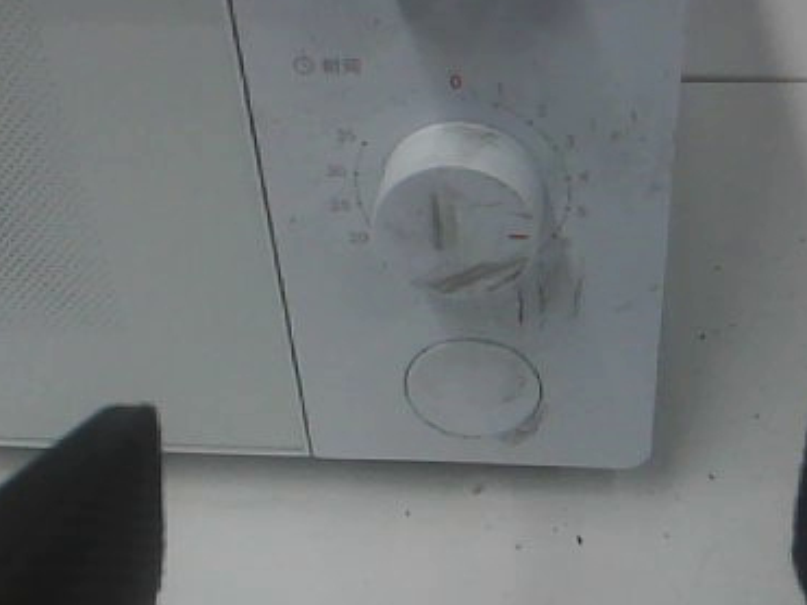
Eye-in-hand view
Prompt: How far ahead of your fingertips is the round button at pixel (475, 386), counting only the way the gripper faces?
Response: 145 mm

